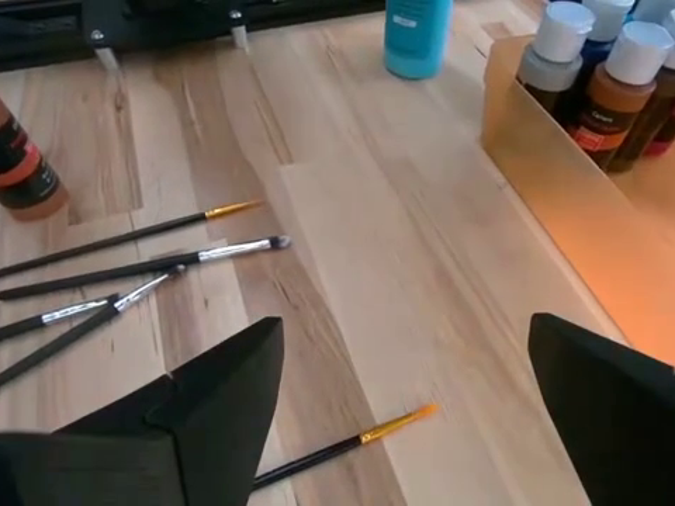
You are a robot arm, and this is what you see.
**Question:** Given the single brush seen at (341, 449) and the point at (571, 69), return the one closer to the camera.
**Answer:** The single brush seen at (341, 449).

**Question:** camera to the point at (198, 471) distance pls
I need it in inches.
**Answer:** 2.6 in.

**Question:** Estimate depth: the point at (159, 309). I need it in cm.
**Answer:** 25.2 cm.

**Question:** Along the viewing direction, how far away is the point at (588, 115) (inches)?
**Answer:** 10.0 in.

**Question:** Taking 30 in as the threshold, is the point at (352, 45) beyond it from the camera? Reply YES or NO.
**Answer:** NO.

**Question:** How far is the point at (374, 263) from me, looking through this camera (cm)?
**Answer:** 26.6 cm.

